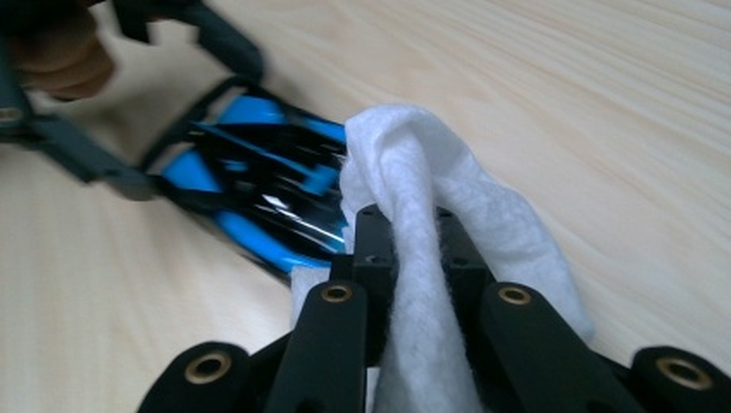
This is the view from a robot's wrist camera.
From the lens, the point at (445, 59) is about 7.7 inches away.
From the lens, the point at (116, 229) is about 7.3 inches away.
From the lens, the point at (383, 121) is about 3.9 inches away.
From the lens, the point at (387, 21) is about 9.0 inches away.
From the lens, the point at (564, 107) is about 6.3 inches away.
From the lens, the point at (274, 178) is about 5.6 inches away.
